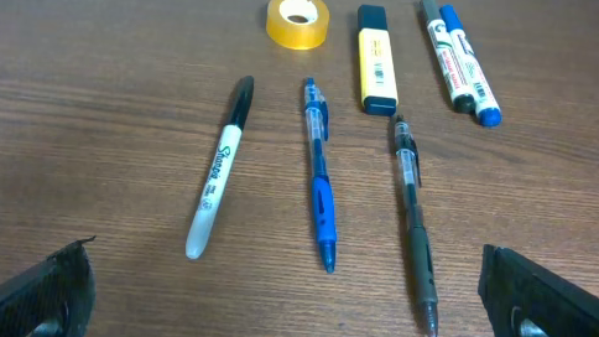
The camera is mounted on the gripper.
Give the straight-line distance between the black cap at (243, 91) and the tool tip. [millimetres] No need to be exact. Answer: 203 millimeters
Along the line the hand is pointing, how far ahead of the fingertips does the tape roll at (298, 15) lie (millimetres)? No need to be exact. Answer: 283 millimeters
Report the horizontal and vertical correction that brings the gripper in line with the tape roll at (298, 15). [millimetres] No need to be exact. Answer: right by 5 millimeters, then up by 9 millimeters
Measure the gap from the fingertips to the yellow highlighter at (378, 79). [millimetres] No need to be exact. Answer: 224 millimeters
